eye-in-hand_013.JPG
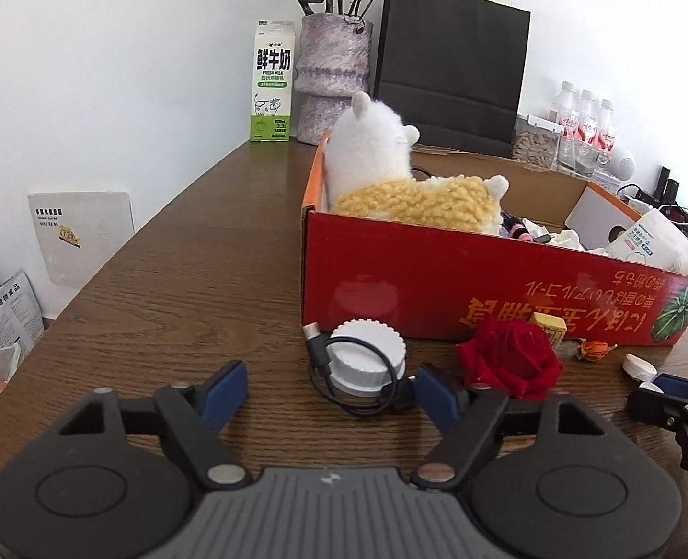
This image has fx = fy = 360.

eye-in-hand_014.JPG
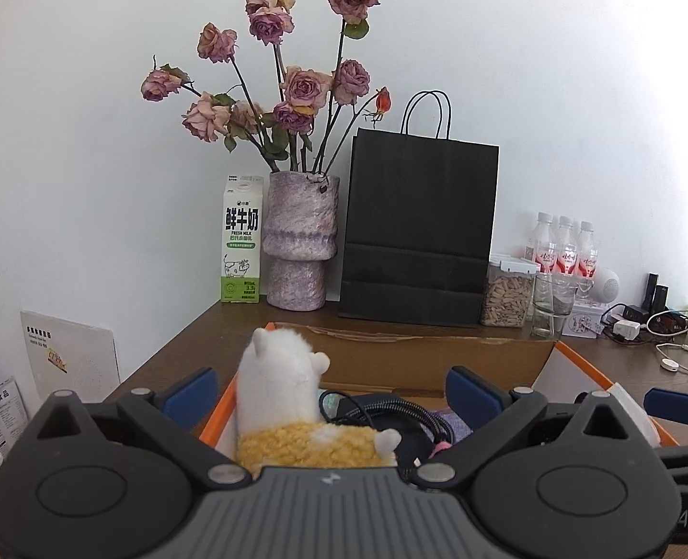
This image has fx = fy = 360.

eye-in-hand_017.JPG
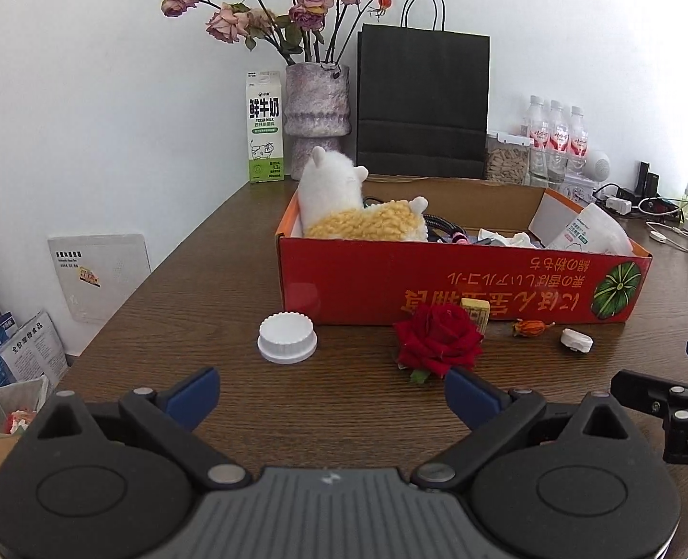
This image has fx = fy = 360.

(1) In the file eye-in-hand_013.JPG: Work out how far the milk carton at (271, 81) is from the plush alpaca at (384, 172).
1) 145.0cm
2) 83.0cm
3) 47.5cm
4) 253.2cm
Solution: 3) 47.5cm
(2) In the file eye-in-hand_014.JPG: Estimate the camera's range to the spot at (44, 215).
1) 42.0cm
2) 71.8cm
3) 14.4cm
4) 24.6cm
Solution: 2) 71.8cm
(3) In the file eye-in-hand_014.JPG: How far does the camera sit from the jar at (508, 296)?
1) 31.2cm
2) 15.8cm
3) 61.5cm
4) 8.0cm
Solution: 3) 61.5cm
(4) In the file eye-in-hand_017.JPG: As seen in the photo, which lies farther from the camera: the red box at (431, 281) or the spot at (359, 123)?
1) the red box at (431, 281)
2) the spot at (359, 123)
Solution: 2) the spot at (359, 123)
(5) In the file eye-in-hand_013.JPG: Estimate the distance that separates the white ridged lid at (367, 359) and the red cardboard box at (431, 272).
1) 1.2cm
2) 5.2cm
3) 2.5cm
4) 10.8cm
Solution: 2) 5.2cm
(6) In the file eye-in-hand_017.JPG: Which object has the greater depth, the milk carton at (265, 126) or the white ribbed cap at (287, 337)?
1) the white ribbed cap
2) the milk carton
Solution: 2) the milk carton
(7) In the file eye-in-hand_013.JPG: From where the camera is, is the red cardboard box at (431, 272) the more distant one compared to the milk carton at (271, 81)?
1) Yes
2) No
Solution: 2) No
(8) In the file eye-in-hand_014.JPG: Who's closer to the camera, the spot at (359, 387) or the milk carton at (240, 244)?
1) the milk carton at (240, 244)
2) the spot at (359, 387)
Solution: 2) the spot at (359, 387)
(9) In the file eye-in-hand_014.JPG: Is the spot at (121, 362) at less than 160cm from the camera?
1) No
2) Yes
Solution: 2) Yes
